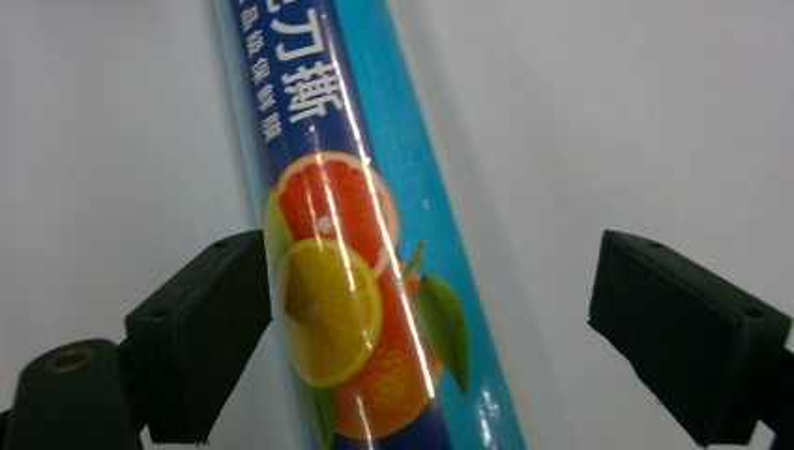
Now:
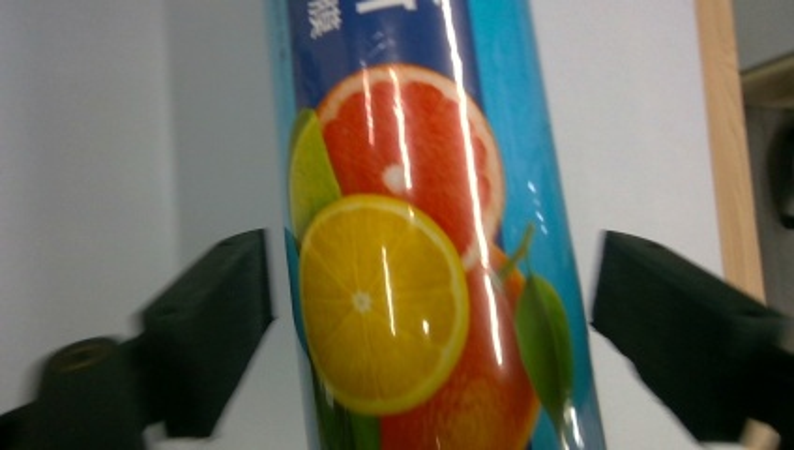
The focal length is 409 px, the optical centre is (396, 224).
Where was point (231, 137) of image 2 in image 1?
[98, 118]
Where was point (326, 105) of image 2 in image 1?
moved
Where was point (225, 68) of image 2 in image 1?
[73, 41]
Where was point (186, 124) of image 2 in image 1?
[31, 120]
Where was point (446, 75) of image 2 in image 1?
moved
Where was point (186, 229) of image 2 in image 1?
[56, 254]
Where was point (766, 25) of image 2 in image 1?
out of view
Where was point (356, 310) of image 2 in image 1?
moved
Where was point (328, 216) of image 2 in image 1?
moved
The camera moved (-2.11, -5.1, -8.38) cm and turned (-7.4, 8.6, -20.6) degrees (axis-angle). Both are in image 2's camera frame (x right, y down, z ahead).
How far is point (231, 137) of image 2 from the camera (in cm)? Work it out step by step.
Same point in image 1: (98, 118)
Lens distortion: small
Corrected for the turn = (98, 118) rotated by (7.4, -8.6, 20.6) degrees = (50, -91)
Disparity in y = -91 - 137 = -228 px
Pixels from centre = -91 - 224 = -315 px
Depth = (focal length * move down - pixels from centre * move ahead) / disparity = (409 * (-5.1) - (-315) * (-8.38)) / (-228) = (-2085.9 - 2639.7) / (-228) = -4725.6 / (-228) = 20.7 cm
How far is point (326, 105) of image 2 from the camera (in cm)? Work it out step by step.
Same point in image 1: it moved, so can't triangulate
Estimated depth ≈ 8.1 cm
